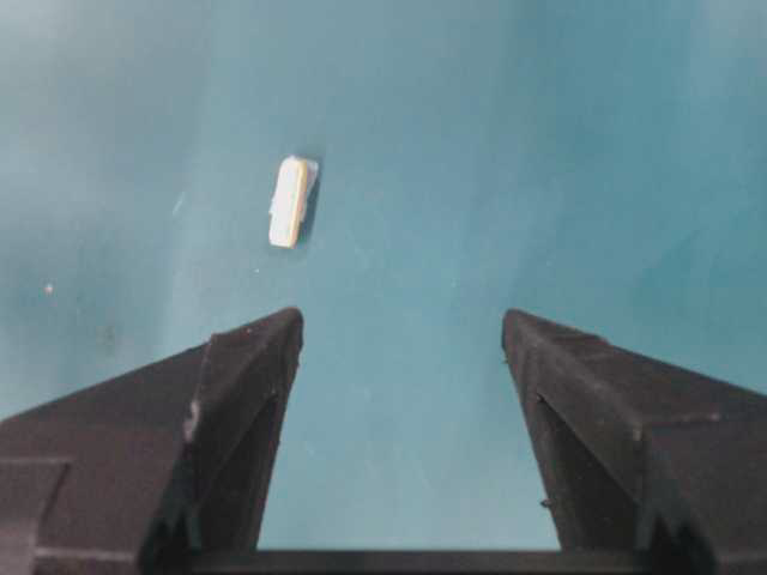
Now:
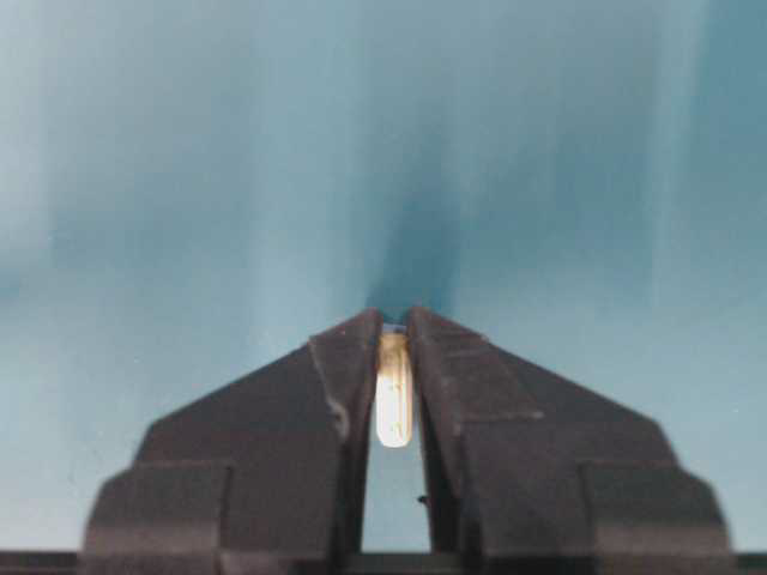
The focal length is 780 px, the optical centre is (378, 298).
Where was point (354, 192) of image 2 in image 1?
[293, 58]
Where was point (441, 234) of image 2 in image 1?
[349, 98]
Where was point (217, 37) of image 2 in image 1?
out of view
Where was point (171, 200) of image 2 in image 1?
[165, 44]
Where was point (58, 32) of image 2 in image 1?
out of view
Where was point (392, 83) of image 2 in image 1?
out of view
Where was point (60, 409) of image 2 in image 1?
[49, 189]
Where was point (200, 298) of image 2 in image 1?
[171, 119]
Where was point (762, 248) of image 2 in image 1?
[567, 144]
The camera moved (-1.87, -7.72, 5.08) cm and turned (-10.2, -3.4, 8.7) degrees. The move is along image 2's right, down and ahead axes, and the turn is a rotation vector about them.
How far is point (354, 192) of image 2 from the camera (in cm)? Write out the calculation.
Match in image 1: (293, 58)
Lens distortion: small
With the camera's turn undone = (293, 58) rotated by (10.2, 3.4, -8.7) degrees = (286, -88)
Shift in y = -88 - 192 = -280 px
Pixels from centre = -88 - 298 = -386 px
Depth = (focal length * move down - pixels from centre * move ahead) / shift = (780 * (-7.72) - (-386) * 5.08) / (-280) = (-6021.6 - (-1960.88)) / (-280) = -4060.72 / (-280) = 14.5 cm
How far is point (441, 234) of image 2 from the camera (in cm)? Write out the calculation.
Match in image 1: (349, 98)
Lens distortion: small
With the camera's turn undone = (349, 98) rotated by (10.2, 3.4, -8.7) degrees = (352, -54)
Shift in y = -54 - 234 = -288 px
Pixels from centre = -54 - 298 = -352 px
Depth = (focal length * move down - pixels from centre * move ahead) / shift = (780 * (-7.72) - (-352) * 5.08) / (-288) = (-6021.6 - (-1788.16)) / (-288) = -4233.44 / (-288) = 14.7 cm
